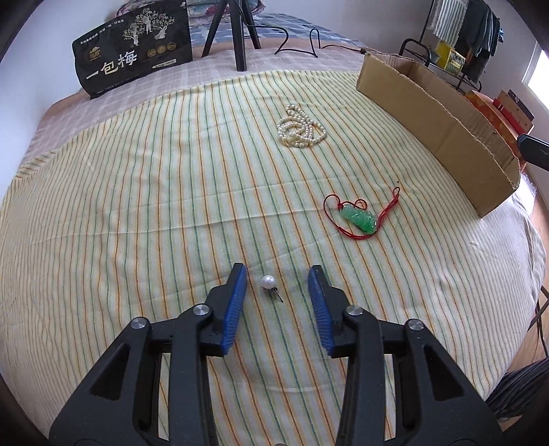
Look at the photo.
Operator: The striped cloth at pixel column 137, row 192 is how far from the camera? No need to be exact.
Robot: 14 centimetres
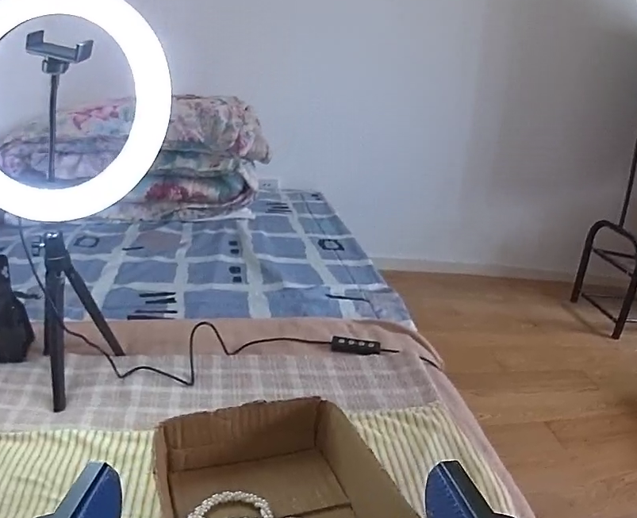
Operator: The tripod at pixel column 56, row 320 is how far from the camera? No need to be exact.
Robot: 49 centimetres
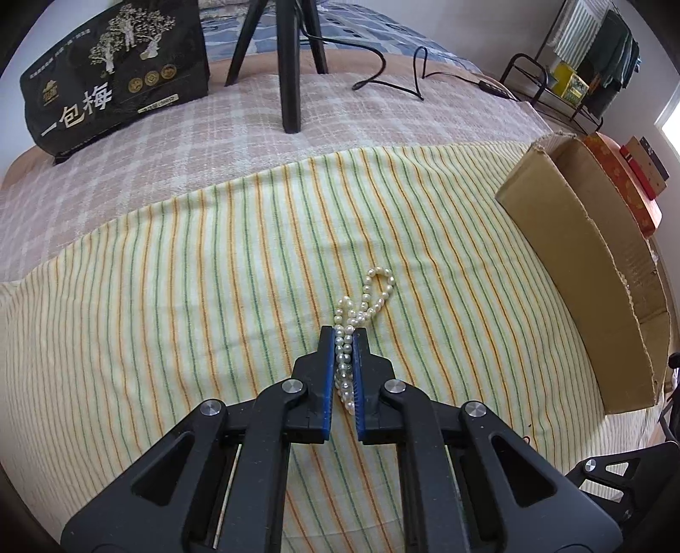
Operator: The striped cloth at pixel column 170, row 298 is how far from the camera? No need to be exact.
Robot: 12 centimetres
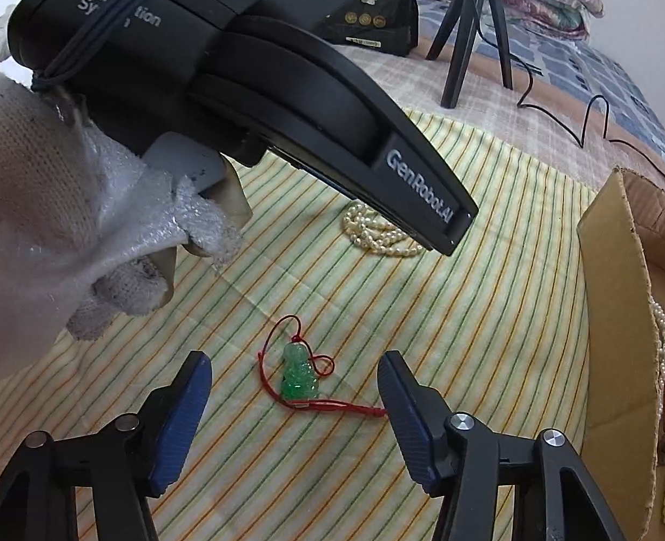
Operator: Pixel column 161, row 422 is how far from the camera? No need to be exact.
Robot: 7 centimetres
